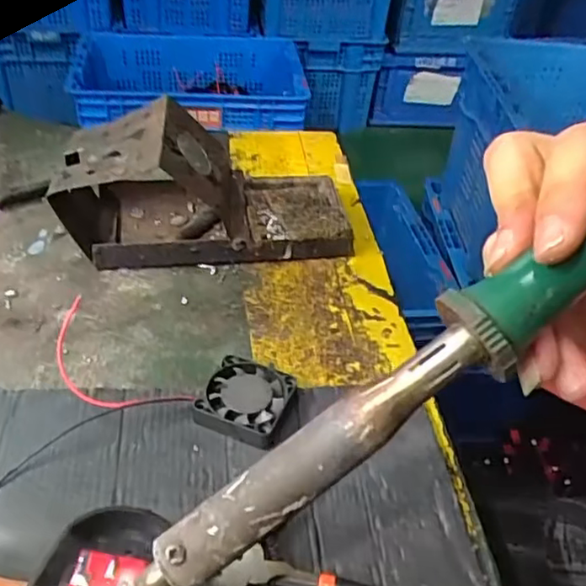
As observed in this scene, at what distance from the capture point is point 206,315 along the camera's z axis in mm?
358

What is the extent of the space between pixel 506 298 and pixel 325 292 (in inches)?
7.46

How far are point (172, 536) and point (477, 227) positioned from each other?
1.045m

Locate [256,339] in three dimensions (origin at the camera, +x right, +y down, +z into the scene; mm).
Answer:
(-20, 26, 348)

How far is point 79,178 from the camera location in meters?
0.342

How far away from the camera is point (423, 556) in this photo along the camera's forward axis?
0.258 metres

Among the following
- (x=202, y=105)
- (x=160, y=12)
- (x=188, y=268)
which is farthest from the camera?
(x=160, y=12)

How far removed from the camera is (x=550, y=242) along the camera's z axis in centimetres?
18.5

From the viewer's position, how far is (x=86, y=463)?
0.908ft

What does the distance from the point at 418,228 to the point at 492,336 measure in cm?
99.9

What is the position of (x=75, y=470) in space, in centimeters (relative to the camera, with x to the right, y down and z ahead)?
(-9.5, 7.7, 27.4)

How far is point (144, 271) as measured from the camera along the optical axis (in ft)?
1.250

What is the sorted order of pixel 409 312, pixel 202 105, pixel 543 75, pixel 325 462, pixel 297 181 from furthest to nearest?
pixel 202 105, pixel 543 75, pixel 409 312, pixel 297 181, pixel 325 462

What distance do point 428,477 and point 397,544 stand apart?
3.5 cm

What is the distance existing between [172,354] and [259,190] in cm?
14.5

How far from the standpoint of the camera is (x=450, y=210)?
1166 millimetres

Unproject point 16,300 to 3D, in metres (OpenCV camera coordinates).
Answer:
(-0.156, 0.005, 0.354)

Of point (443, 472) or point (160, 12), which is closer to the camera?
point (443, 472)

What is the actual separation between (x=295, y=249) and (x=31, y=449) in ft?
0.622

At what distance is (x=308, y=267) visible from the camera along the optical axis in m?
0.396

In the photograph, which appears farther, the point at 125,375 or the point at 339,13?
the point at 339,13

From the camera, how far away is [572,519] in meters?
0.342
